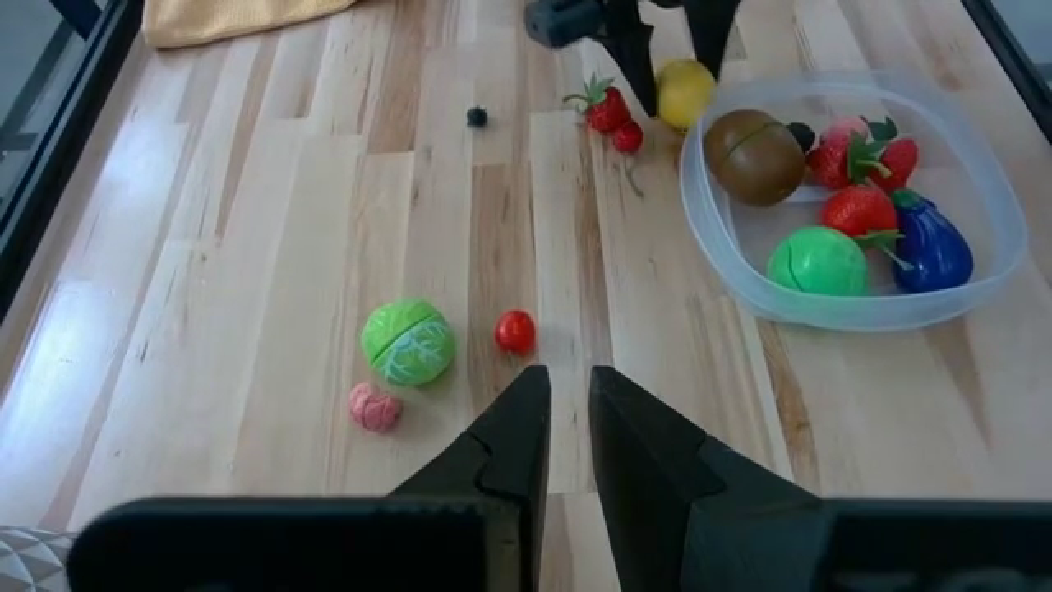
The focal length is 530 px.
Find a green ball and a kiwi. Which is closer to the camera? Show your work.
Green ball: at (817, 262), depth: about 27.8 cm
Kiwi: at (755, 157), depth: about 31.4 cm
Depths: 27.8 < 31.4
Answer: green ball
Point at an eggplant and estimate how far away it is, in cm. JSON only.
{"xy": [934, 247], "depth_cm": 29.2}
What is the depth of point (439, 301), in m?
0.331
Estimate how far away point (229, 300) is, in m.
0.342
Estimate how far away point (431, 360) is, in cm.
28.3
